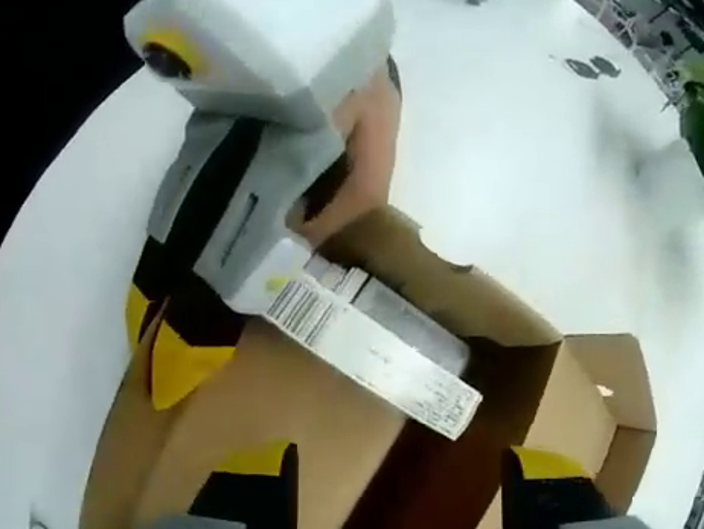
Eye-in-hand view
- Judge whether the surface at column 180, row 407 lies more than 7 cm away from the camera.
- yes
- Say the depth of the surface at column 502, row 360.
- It's about 15.9 cm away.
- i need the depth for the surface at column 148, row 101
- 21.9 cm or so.
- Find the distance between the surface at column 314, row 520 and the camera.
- It's roughly 16.0 cm from the lens.
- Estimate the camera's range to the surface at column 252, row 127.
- 11.1 cm, roughly.
